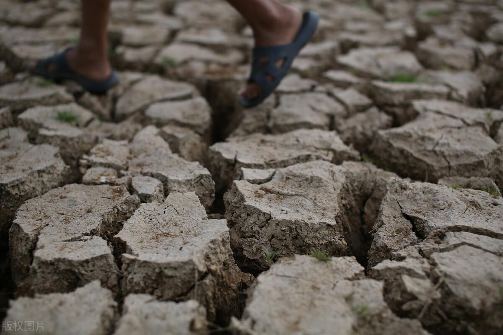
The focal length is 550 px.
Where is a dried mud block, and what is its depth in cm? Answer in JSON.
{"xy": [320, 302], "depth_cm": 74.8}
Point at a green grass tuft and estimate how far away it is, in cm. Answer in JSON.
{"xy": [403, 78], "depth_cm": 127.1}
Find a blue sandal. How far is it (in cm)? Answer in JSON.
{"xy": [275, 55], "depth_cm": 111.3}
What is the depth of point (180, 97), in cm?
121.2
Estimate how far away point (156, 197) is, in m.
0.911
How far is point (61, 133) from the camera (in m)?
1.040
